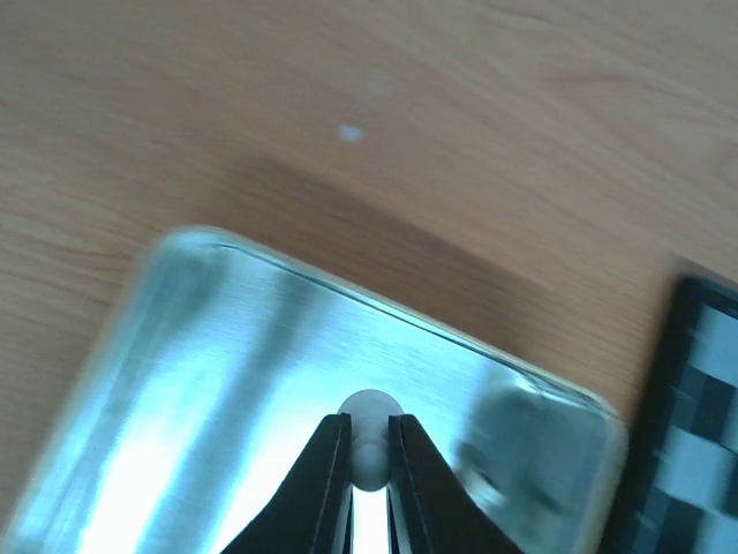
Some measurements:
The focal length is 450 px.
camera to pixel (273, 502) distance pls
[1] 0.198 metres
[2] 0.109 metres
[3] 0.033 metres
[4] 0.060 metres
4

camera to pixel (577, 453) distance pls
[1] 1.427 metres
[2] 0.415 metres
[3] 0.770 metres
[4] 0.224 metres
4

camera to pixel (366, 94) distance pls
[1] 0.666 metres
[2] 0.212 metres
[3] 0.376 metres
2

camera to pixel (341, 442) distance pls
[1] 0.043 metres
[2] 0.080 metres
2

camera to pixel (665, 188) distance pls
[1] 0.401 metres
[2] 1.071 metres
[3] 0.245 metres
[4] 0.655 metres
3

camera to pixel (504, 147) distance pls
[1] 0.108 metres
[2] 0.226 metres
2

